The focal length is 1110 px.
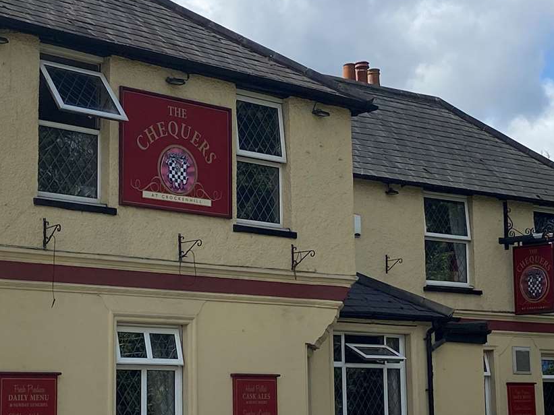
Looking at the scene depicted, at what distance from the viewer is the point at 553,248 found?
2142cm

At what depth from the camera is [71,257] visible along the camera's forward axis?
13.1 meters

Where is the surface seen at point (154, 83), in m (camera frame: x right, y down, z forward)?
(-1.58, -1.60, 14.35)

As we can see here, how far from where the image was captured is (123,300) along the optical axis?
534 inches

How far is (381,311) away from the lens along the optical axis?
17330 mm

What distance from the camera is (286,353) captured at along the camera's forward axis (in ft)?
50.0

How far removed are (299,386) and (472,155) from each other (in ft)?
31.7

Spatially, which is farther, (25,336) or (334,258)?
(334,258)

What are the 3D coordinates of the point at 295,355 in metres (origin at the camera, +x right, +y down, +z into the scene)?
(0.25, 2.04, 15.34)

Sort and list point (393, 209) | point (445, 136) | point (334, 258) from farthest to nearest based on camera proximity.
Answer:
point (445, 136) → point (393, 209) → point (334, 258)

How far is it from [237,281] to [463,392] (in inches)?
225

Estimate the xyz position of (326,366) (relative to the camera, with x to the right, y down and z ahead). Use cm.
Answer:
(75, 239, 1669)

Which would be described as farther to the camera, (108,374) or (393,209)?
(393,209)

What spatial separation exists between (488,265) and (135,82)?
9.88 meters

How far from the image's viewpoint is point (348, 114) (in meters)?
16.7

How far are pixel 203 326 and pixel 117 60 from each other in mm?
3550

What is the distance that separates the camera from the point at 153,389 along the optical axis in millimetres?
13936

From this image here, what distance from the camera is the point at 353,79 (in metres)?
26.4

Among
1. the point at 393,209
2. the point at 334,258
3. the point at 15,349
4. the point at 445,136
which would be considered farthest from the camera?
the point at 445,136

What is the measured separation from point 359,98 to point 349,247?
7.35 ft

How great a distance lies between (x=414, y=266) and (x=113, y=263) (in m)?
8.31

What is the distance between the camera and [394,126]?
22.8 metres

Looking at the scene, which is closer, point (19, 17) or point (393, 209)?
point (19, 17)
